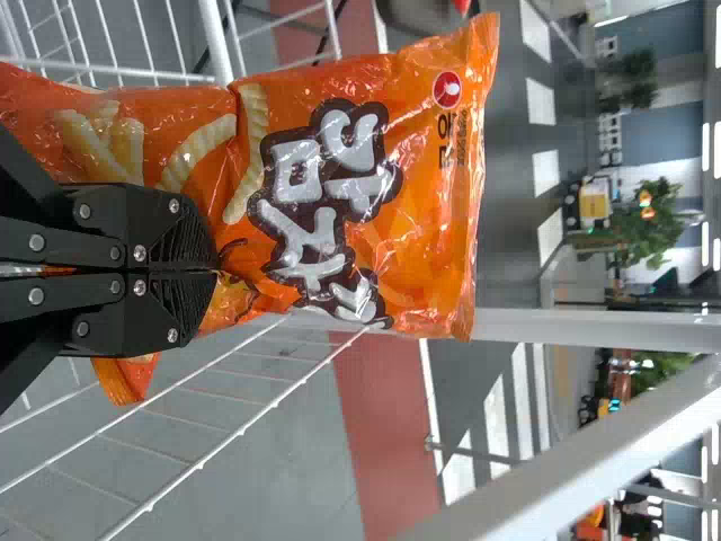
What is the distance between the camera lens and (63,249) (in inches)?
4.05

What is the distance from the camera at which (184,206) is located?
0.468 ft

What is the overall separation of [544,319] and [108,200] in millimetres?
222

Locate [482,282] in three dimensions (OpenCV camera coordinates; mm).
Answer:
(960, 118, 3644)

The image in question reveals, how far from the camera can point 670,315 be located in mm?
227

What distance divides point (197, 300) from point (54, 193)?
5.8 cm

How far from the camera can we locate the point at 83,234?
108mm

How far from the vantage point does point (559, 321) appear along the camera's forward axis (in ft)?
0.816

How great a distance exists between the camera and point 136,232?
4.95 inches

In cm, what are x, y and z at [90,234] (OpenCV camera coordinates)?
(-6.9, -0.8, 11.0)

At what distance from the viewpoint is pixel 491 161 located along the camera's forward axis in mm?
3783

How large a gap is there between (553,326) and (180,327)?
19.8 centimetres

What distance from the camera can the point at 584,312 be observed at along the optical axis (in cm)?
24.9

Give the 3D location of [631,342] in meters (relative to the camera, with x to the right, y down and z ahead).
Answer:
(0.140, 0.039, 0.232)

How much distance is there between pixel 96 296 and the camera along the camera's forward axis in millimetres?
112
